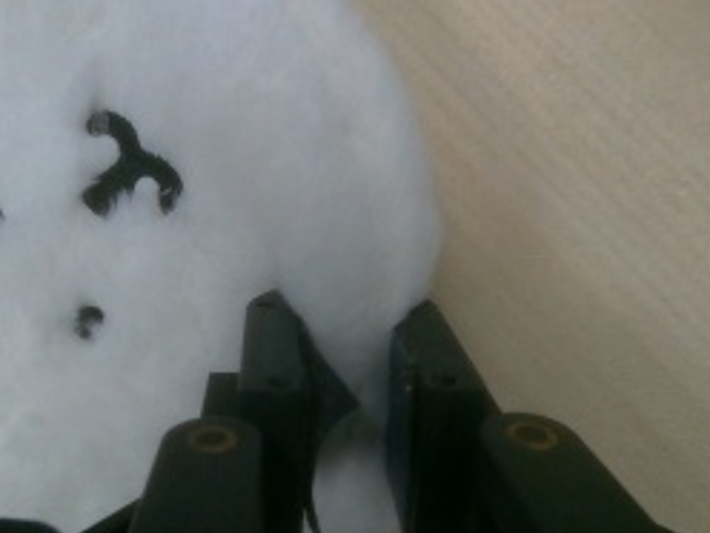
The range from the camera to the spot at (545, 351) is 11.7 cm.
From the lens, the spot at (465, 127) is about 11.8 cm away.
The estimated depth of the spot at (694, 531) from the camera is 11.3 cm.
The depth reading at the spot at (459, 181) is 11.6 cm.
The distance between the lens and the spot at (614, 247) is 11.5 cm.
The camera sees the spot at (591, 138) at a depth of 11.5 cm.
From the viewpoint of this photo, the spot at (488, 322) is 11.8 cm away.
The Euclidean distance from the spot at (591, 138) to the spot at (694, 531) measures 7.1 cm.
